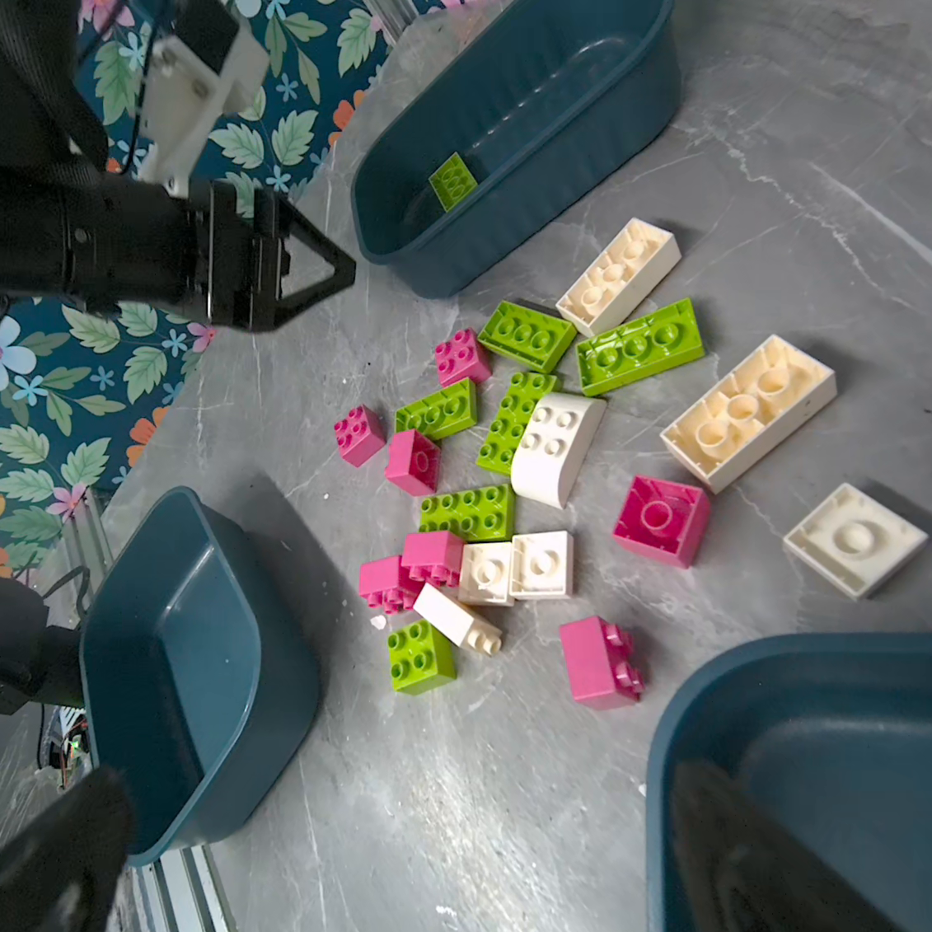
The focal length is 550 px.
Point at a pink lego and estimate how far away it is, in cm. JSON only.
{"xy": [664, 517], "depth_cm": 26.5}
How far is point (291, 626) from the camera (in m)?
0.390
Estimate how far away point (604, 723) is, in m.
0.258
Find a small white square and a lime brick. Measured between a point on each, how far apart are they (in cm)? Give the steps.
Small white square: at (850, 537), depth: about 21.6 cm
Lime brick: at (648, 344), depth: about 30.5 cm
Offset in the image plane: about 9.8 cm
Depth offset = 30.5 - 21.6 = 8.9 cm
Straight-line distance = sqrt(offset in the image plane^2 + depth offset^2) = sqrt(9.8^2 + 8.9^2) = 13.2 cm
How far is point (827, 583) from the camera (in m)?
0.226
